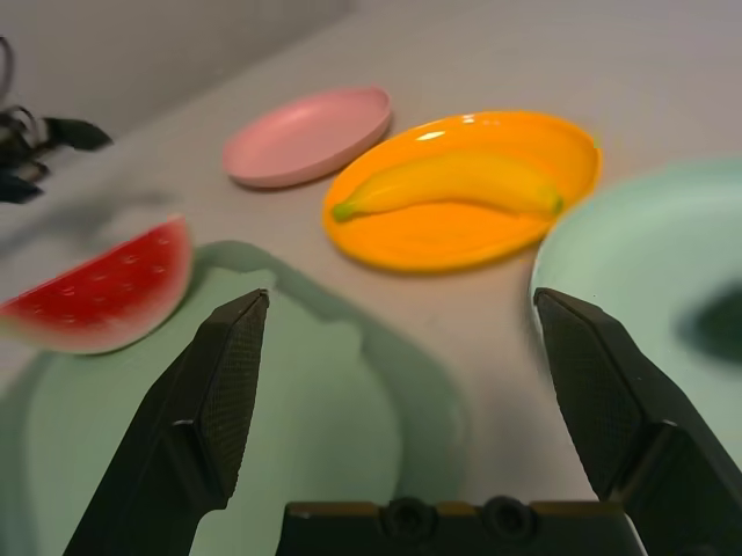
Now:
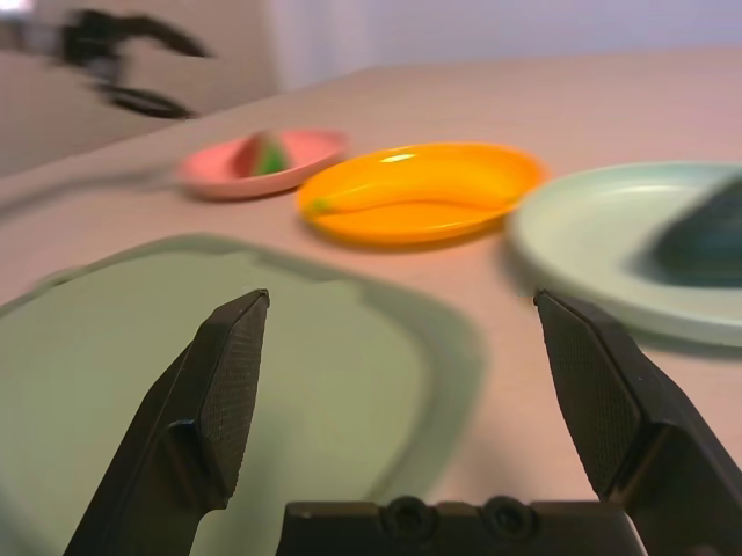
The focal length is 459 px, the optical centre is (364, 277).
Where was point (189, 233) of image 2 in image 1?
[224, 236]
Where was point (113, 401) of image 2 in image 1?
hidden
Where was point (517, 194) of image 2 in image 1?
[570, 197]
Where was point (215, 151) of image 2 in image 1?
[262, 121]
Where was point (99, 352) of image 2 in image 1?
[129, 388]
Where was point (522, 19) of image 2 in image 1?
out of view
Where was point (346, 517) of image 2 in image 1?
on the gripper
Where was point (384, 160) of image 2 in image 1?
[427, 137]
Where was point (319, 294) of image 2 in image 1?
[324, 334]
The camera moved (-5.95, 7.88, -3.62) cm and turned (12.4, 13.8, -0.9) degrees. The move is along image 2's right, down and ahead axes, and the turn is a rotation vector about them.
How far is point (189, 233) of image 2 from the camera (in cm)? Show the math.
Same point in image 1: (224, 236)
Lens distortion: small
With the camera's turn undone = (224, 236) rotated by (-12.4, -13.8, 0.9) degrees = (90, 334)
Shift in y = 334 - 233 = 101 px
Pixels from centre = 334 - 277 = 57 px
Depth = (focal length × move down - pixels from centre × move ahead) / shift = (459 × 7.88 - 57 × (-3.62)) / 101 = (3616.92 - (-206.34)) / 101 = 3823.26 / 101 = 37.9 cm
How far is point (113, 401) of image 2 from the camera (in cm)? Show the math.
Same point in image 1: hidden, so can't triangulate
Depth by eye ≈ 22.2 cm
